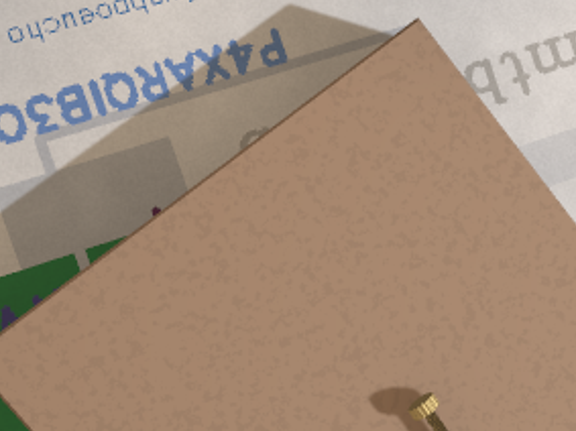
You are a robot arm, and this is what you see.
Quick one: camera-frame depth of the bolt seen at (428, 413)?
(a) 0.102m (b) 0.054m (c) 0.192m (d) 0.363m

(c)

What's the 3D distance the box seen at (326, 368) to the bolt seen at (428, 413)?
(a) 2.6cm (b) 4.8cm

(a)

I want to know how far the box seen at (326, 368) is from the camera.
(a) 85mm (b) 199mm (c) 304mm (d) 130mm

(b)

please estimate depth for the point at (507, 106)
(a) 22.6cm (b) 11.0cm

(a)

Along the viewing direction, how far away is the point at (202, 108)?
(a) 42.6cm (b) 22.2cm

(b)

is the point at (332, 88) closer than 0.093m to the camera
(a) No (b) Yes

(a)

